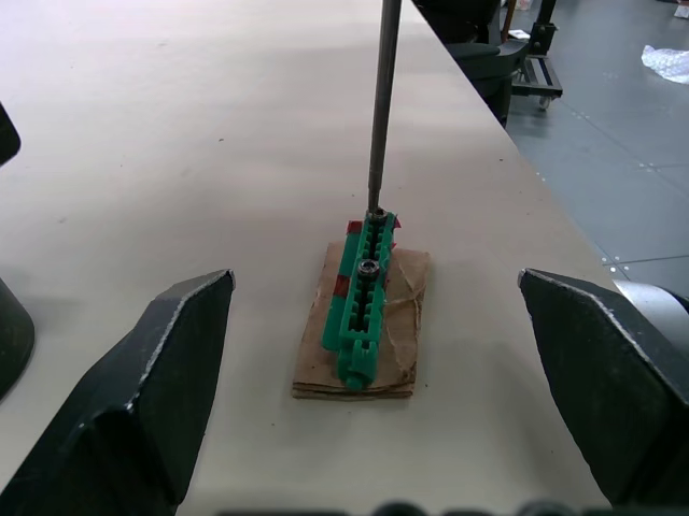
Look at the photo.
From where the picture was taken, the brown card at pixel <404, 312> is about 10.8 centimeters away.
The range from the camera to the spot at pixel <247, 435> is 8.9 centimeters.
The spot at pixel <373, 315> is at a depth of 9.4 centimeters.
